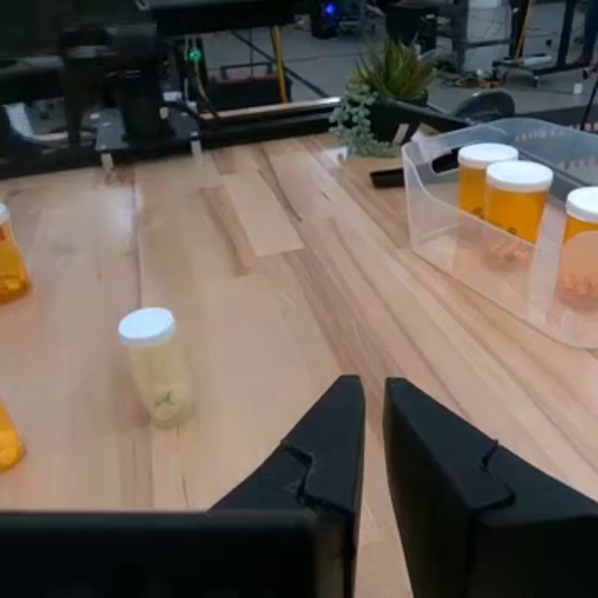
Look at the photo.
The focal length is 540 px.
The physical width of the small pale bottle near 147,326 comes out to 26 millimeters.
